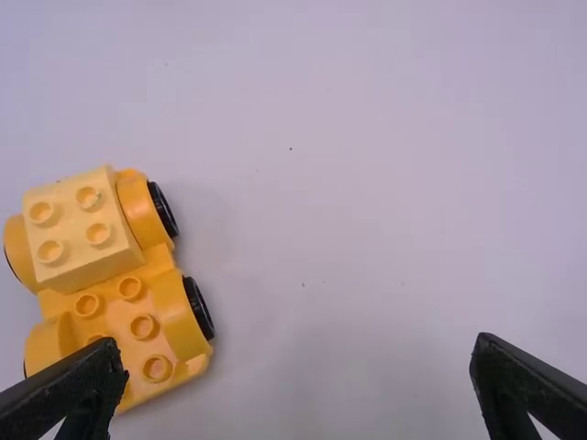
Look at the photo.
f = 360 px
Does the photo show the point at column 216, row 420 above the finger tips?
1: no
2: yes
1: no
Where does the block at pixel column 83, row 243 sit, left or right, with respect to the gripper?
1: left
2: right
1: left
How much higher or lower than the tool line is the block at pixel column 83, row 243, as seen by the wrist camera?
Up by 1.1 cm.
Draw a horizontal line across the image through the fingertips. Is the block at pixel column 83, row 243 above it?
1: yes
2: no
1: yes
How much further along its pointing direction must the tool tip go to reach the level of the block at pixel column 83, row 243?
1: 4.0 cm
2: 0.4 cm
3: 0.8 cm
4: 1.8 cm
1: 4.0 cm
